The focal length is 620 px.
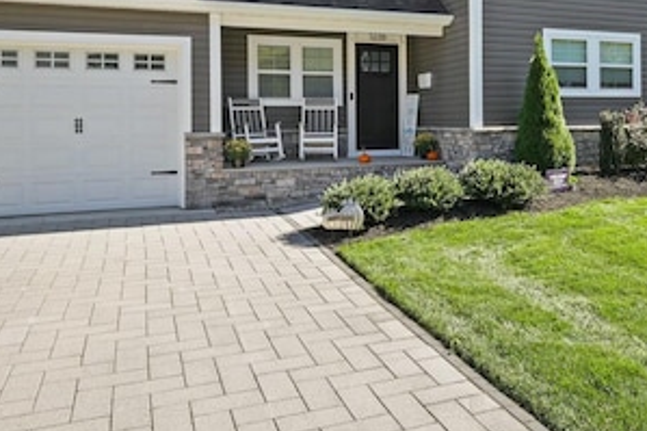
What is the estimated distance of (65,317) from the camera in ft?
17.5

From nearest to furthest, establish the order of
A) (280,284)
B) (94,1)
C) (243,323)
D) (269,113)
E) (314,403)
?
(314,403)
(243,323)
(280,284)
(94,1)
(269,113)

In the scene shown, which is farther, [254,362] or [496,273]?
[496,273]

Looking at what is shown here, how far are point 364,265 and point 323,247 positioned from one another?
1.10 metres

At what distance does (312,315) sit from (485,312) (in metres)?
1.32

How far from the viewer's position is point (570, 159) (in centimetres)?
921

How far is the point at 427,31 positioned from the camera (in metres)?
10.8

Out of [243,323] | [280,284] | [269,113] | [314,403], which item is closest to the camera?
[314,403]

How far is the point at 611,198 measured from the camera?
8.23m

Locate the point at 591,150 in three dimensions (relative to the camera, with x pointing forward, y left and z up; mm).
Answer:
(10467, -4792, 1125)

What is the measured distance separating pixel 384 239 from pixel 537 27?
5.74 meters

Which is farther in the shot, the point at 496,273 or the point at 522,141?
the point at 522,141

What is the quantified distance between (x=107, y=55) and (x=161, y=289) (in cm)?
522

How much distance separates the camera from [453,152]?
10692 mm

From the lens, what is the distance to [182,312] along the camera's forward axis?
5248 mm

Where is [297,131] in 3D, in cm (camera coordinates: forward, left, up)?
(1176, 42, 159)

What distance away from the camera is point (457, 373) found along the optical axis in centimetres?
380

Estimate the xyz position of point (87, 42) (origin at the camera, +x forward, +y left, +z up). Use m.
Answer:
(9.51, 3.32, 2.54)

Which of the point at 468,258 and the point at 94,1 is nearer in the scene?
the point at 468,258

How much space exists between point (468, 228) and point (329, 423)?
417 centimetres

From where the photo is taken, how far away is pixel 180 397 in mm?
3801

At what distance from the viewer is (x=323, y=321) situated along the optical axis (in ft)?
15.9

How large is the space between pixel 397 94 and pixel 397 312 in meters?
7.97
